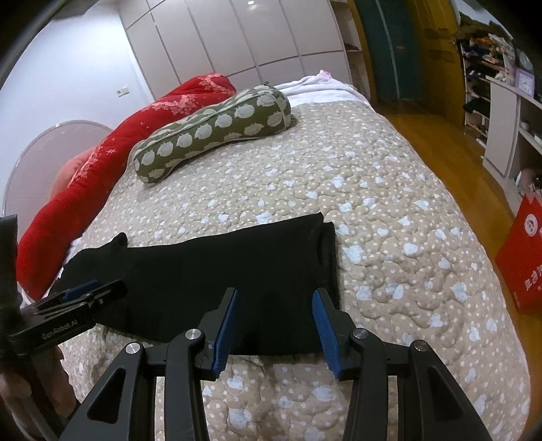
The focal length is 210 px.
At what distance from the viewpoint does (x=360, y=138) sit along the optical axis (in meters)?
0.273

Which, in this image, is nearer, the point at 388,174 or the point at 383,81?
the point at 388,174

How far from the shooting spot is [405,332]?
4.37 inches

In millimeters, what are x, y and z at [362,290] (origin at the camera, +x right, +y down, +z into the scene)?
(67, 36, 142)

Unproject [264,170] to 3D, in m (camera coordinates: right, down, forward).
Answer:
(-0.012, -0.104, 0.298)

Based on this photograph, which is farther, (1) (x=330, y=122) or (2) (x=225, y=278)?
(1) (x=330, y=122)

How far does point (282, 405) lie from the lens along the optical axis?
10.3 cm

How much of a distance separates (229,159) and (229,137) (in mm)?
71

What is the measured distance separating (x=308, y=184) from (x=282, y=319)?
160mm

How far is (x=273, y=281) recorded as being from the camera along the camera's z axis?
15.2cm

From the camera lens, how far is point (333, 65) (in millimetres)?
1362

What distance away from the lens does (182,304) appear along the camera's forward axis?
0.163 meters

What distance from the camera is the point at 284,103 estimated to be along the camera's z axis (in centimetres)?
37.8

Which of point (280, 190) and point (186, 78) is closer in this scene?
point (280, 190)

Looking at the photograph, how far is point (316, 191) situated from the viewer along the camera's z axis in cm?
22.4

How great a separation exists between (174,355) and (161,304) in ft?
0.414

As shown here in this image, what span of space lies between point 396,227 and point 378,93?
3020mm
